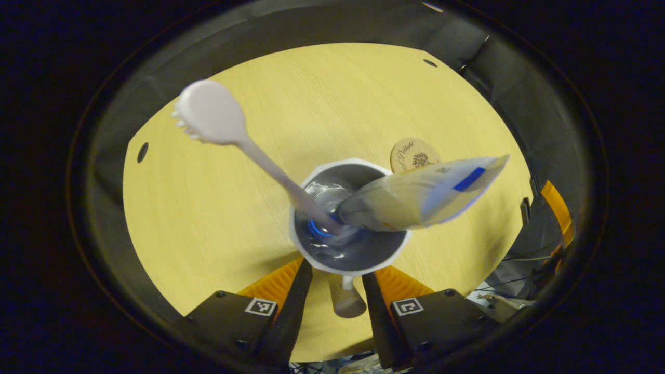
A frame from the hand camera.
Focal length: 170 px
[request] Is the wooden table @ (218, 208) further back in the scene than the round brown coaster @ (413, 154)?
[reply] No.
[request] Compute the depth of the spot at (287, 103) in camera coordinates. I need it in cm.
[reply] Close to 22.1 centimetres.
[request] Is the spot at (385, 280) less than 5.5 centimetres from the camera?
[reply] No.
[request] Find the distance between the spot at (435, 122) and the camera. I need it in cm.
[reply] It's roughly 24.4 centimetres from the lens.
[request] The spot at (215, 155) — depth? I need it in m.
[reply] It's roughly 0.199 metres from the lens.
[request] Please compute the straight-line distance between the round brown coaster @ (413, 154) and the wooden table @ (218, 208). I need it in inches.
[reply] It's about 11.6 inches.
